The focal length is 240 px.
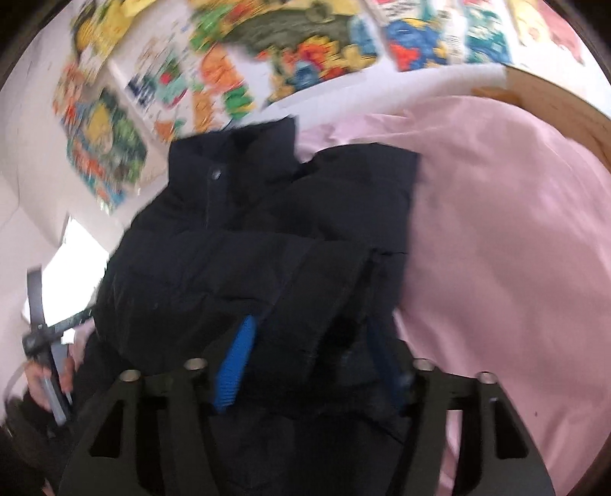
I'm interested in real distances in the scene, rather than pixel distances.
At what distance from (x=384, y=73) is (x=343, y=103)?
0.104 metres

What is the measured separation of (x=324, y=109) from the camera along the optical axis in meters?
0.390

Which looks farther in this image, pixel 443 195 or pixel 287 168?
pixel 287 168

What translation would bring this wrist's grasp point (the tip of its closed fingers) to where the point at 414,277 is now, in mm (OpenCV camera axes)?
(75, -22, 25)

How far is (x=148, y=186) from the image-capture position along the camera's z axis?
0.572 m

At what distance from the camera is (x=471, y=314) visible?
0.125m

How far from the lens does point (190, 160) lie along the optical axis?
0.987 ft

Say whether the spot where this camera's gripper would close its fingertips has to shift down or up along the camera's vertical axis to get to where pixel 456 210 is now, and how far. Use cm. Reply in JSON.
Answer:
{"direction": "up", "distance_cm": 7.6}

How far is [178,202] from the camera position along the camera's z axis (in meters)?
0.329

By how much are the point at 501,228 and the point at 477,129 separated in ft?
0.404

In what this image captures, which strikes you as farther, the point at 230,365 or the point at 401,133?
the point at 401,133

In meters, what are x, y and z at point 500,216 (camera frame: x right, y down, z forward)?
(0.146, -0.031, 0.132)

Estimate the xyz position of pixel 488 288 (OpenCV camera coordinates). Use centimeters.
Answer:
(12.4, 2.2, 12.4)

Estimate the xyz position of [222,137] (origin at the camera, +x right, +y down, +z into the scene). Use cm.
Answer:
(-13.5, -18.9, 31.9)

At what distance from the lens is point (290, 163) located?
27.3 centimetres

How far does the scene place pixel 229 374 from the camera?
0.245ft

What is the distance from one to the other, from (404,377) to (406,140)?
27.0 cm

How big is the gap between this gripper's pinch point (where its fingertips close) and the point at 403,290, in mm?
72

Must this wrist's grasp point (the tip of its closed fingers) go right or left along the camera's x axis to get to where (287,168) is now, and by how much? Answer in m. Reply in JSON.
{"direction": "left", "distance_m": 0.025}

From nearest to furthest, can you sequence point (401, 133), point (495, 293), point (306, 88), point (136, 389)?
point (136, 389) → point (495, 293) → point (401, 133) → point (306, 88)

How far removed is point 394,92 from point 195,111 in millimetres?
410

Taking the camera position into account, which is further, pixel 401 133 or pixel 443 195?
pixel 401 133

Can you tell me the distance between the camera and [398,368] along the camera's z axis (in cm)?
7.0

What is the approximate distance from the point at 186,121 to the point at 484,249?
1.881 ft

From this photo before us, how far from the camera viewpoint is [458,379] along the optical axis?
0.063m

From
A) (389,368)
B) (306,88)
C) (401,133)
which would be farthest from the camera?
(306,88)

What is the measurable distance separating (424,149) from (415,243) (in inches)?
5.01
